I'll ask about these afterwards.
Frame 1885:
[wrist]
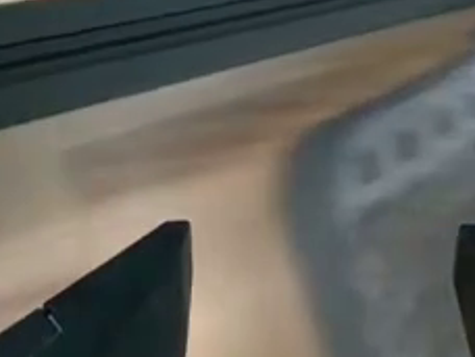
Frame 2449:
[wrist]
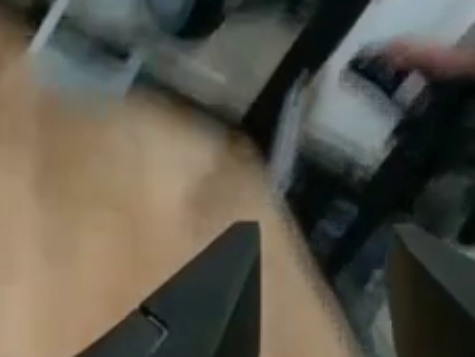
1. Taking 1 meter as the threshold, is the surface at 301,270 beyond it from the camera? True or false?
False
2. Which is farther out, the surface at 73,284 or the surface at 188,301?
The surface at 73,284
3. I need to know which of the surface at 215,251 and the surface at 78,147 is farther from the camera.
The surface at 78,147
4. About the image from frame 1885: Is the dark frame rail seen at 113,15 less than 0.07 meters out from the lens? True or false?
False
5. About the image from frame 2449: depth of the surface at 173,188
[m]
0.572 meters
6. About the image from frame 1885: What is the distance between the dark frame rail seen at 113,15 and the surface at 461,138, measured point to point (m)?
0.123 meters
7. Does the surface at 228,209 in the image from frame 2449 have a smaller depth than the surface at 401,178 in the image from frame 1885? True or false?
False
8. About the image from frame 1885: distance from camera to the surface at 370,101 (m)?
0.193 meters
